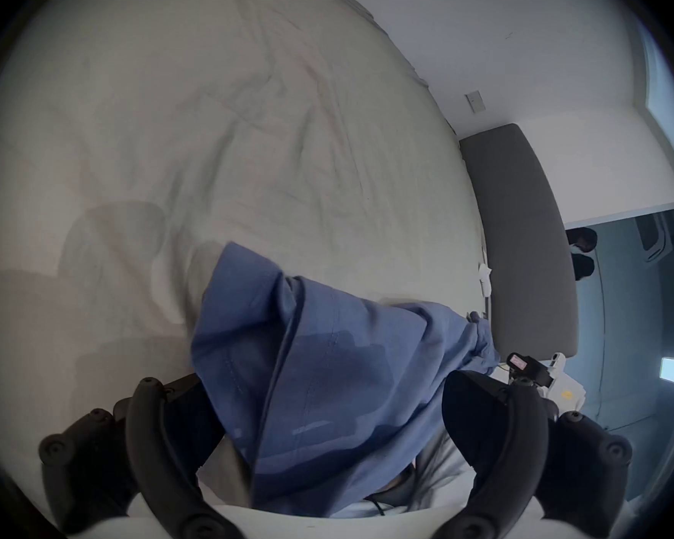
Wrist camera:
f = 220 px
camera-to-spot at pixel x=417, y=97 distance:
54.6 centimetres.
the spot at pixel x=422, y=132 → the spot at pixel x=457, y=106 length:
113.4 centimetres.
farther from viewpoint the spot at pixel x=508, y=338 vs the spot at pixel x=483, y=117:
The spot at pixel x=483, y=117.
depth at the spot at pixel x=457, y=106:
100.8 centimetres.
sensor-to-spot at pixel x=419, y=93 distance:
62.3 centimetres.
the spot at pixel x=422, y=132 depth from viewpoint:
40.7 centimetres.
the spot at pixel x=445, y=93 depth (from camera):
94.4 centimetres.
